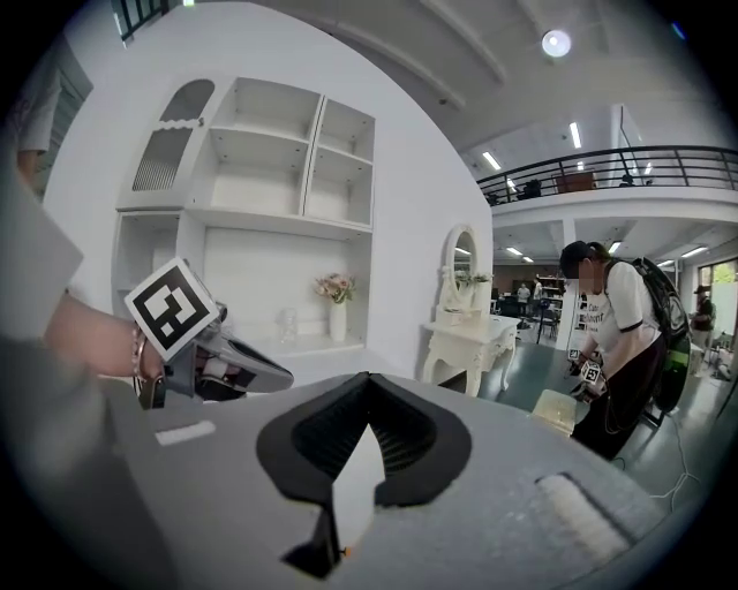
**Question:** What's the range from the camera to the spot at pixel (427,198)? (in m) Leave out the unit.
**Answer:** 1.154

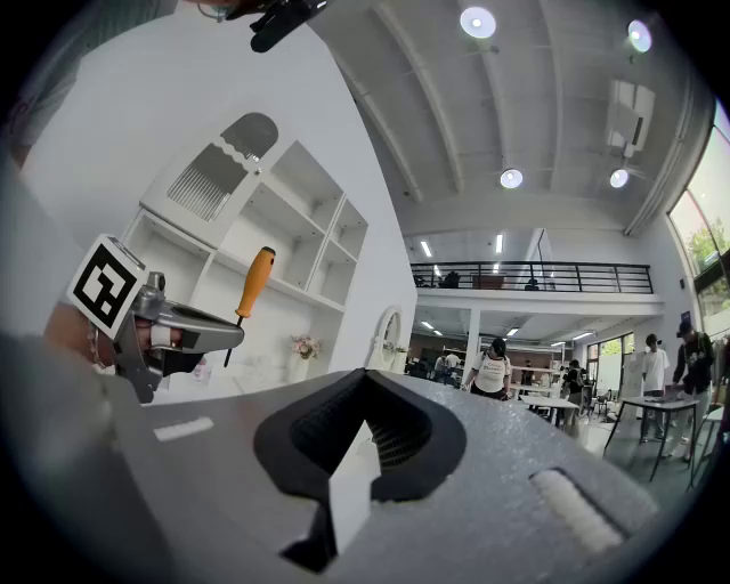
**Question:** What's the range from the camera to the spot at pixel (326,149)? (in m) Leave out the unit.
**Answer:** 1.045

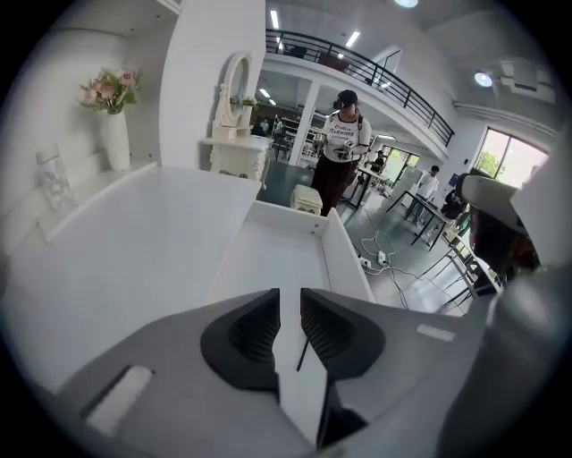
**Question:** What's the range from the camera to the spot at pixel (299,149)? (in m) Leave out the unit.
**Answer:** 3.405

